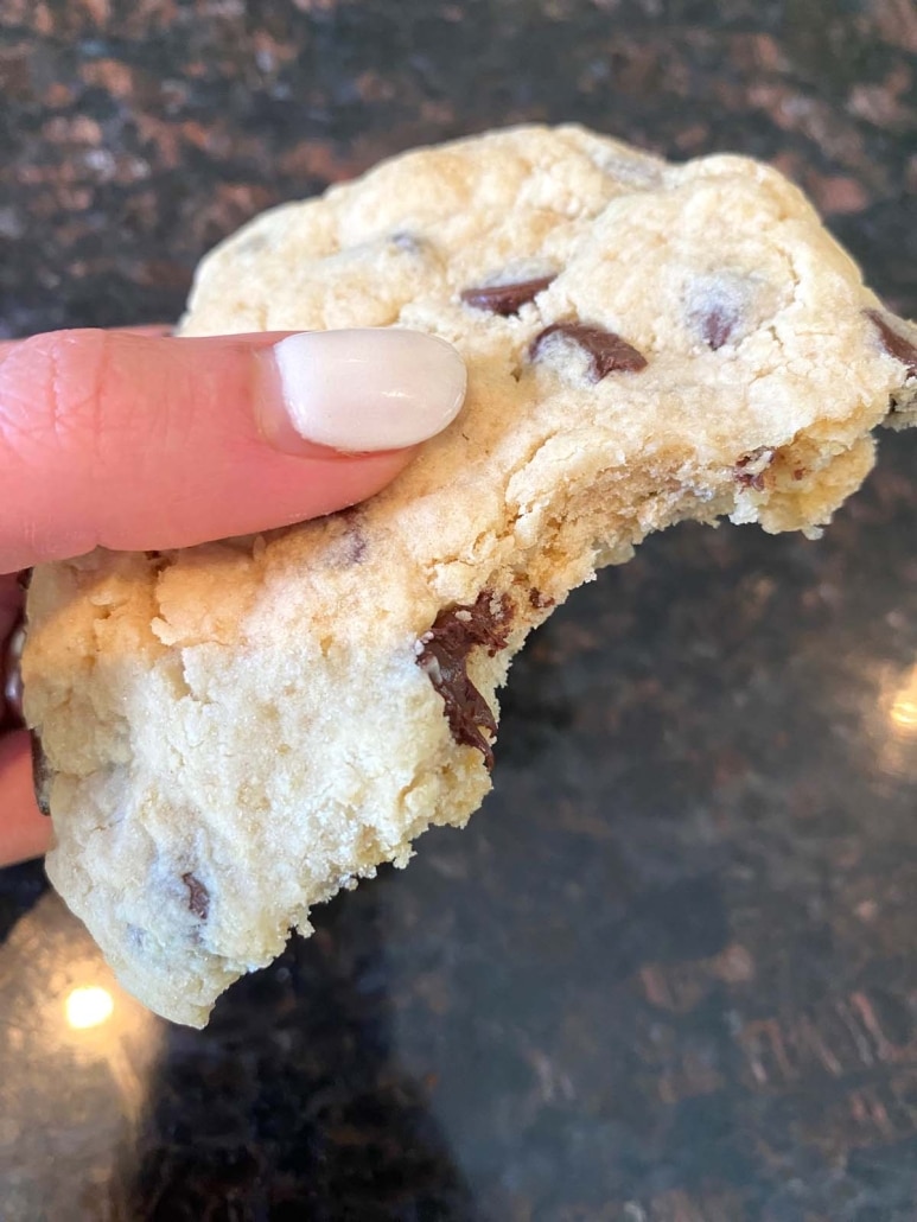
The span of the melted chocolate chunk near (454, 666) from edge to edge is 0.7 cm.
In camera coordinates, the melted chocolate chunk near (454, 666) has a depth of 10.6 cm.
